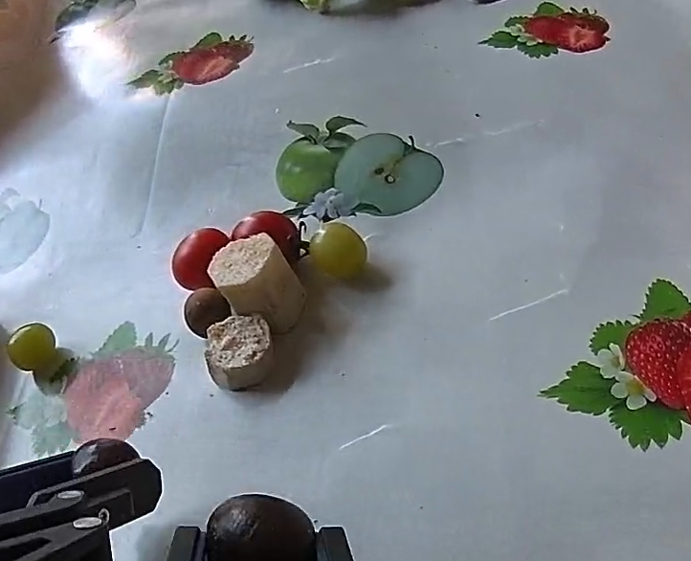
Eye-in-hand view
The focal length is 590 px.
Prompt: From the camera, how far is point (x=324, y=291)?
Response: 269 mm.

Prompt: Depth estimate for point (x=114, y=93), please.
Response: 416 mm.

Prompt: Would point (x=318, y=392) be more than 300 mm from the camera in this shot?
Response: No.

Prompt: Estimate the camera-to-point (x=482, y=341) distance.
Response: 227 mm.

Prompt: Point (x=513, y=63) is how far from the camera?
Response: 352 mm.

